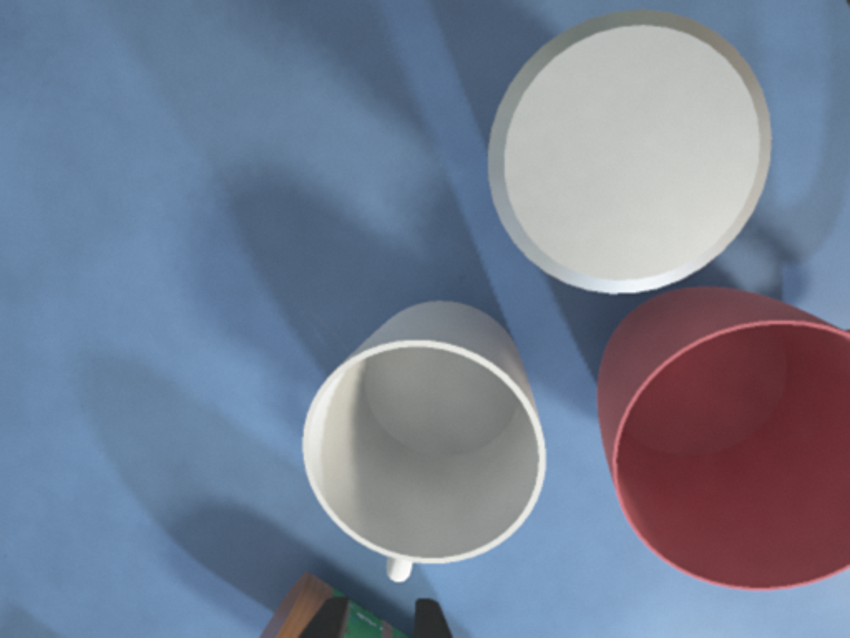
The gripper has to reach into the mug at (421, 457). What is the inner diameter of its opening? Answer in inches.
3
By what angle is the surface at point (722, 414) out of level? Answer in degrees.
0
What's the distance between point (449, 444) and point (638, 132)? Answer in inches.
7
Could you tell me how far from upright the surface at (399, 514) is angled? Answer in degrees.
3
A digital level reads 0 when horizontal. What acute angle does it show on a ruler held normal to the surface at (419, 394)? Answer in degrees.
90
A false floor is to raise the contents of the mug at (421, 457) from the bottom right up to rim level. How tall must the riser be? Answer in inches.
3
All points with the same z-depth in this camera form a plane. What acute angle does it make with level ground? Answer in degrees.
17
